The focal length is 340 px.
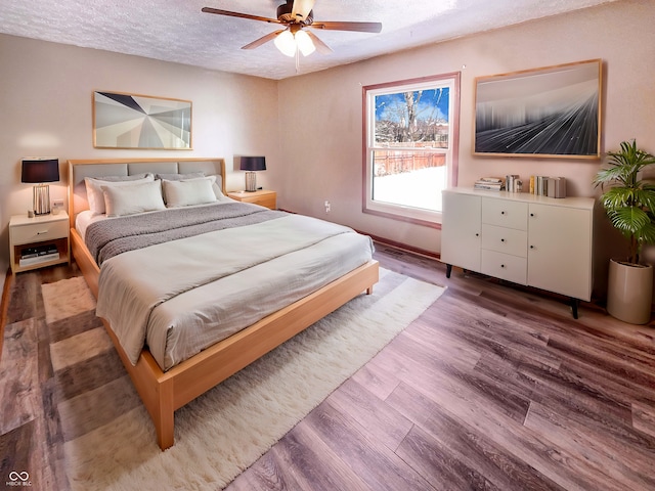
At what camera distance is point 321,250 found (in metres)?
2.64

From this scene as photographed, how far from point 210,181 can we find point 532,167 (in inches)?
143

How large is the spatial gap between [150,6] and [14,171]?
2.32m

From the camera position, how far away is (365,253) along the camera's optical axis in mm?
3000

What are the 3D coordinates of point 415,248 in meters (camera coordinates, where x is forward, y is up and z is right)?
(4.31, -0.03, 1.10)

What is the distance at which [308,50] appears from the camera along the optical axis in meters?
2.65

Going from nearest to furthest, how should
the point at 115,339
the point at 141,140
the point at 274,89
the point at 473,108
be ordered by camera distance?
the point at 115,339, the point at 473,108, the point at 141,140, the point at 274,89

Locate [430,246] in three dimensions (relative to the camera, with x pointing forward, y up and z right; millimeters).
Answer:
(4145, -6, 1241)

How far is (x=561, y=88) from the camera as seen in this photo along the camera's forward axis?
2.93 metres

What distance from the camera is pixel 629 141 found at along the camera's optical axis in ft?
8.80

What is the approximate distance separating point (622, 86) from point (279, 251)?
2942 millimetres

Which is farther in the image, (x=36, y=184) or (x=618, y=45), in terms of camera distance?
(x=36, y=184)

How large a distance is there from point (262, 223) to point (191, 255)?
3.22ft

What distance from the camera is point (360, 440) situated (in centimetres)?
166

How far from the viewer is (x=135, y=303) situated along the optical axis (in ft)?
6.06

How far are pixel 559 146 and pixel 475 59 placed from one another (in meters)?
1.21

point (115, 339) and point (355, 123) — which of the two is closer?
point (115, 339)

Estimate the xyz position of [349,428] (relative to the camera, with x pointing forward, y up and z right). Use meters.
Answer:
(1.73, -0.92, 0.11)

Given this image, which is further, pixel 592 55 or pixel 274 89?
pixel 274 89

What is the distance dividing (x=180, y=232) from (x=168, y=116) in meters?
2.35

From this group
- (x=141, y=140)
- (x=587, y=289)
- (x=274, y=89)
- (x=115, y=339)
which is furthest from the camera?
(x=274, y=89)

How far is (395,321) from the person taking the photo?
2.72 m

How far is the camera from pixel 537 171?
3.19 meters
